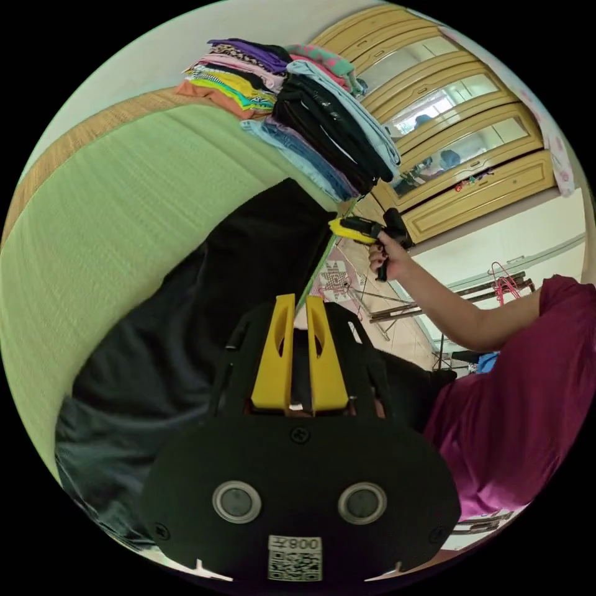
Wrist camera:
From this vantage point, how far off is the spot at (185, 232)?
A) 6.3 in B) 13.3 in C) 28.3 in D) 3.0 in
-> B)
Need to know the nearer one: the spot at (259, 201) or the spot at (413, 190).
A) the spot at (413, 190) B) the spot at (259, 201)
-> B)
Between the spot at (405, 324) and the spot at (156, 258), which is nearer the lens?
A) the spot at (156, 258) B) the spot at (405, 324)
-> A)
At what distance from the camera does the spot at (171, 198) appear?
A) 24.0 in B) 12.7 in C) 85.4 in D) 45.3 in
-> B)
